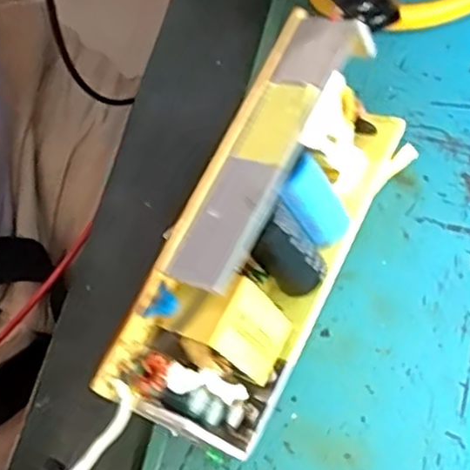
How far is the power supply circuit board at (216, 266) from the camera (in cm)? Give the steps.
Endpoints: (370, 32), (156, 423)
Actual size ≈ 14.0 cm
Size in pixels = sqrt((370 - 156)^2 + (423 - 32)^2) = 446 px
Focal length ≈ 670 px
Depth = focal length * actual size / size in pixels = 670 * 14.0 / 446 = 21.0 cm
